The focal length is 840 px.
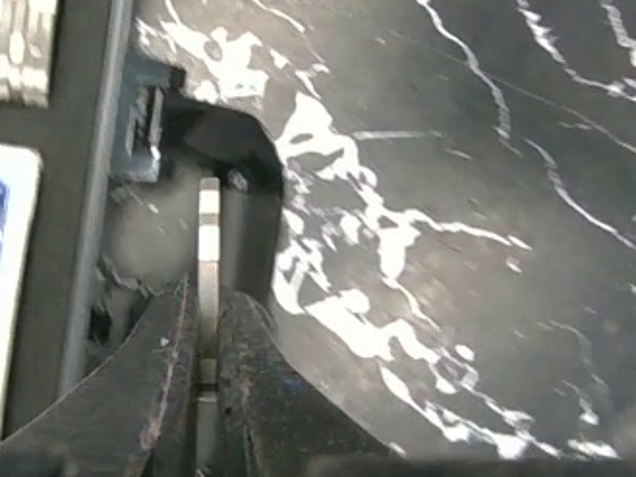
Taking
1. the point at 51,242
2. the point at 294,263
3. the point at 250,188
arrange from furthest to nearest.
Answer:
1. the point at 294,263
2. the point at 250,188
3. the point at 51,242

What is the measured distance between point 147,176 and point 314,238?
7.6cm

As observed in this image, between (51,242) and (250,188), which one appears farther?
(250,188)

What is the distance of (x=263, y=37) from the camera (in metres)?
0.287

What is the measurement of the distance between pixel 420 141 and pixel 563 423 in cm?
11.3

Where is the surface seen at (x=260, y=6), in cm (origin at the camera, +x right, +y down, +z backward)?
(-2.0, -8.0, -28.6)

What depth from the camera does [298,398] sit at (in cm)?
9.3

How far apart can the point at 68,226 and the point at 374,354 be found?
12.1 cm

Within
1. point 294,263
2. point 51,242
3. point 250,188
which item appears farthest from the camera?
point 294,263

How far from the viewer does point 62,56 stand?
225 mm

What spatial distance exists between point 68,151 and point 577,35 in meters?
0.186

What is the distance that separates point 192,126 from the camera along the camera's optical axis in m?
0.246

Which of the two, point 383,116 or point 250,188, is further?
point 383,116

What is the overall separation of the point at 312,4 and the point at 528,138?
0.295 ft

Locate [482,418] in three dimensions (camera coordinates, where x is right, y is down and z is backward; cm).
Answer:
(5.7, 6.3, -30.6)

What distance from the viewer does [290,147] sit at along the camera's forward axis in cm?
29.0

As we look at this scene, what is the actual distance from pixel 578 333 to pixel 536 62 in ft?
0.320

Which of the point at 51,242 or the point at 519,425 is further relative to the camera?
the point at 519,425

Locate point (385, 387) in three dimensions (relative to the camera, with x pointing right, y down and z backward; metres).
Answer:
(0.023, 0.052, -0.300)

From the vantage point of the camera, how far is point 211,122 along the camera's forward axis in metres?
0.253

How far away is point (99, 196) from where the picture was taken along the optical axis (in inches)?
8.99

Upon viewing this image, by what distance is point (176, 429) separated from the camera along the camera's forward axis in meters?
0.085

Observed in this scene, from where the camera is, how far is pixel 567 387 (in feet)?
1.022
